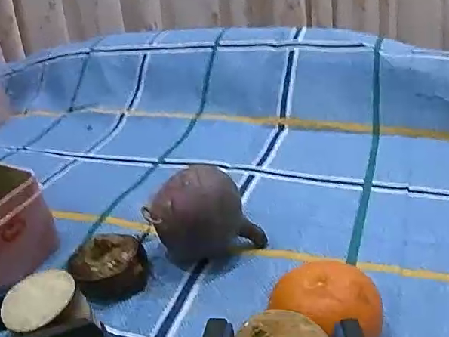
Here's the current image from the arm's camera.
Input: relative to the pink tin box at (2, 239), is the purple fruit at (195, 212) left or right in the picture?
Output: right
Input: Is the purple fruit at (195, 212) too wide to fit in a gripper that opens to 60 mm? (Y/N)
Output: N
